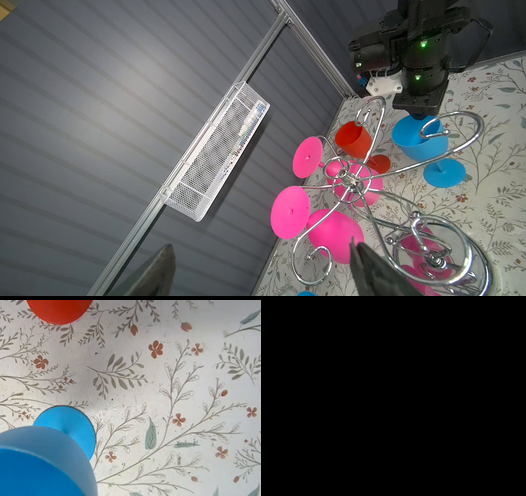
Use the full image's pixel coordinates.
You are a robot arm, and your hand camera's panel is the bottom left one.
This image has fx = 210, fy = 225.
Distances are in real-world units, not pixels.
[INFO] dist the spot at pixel 19,396 to the spot at pixel 38,387: 23mm.
[INFO] the spot at pixel 158,457 / the spot at pixel 145,328 distance: 138mm.
[INFO] excess range of the spot at pixel 231,387 relative to the spot at pixel 38,387: 34mm.
[INFO] range to the spot at pixel 219,418: 262mm.
[INFO] 3D distance between the spot at pixel 97,425 and the spot at pixel 219,418: 140mm.
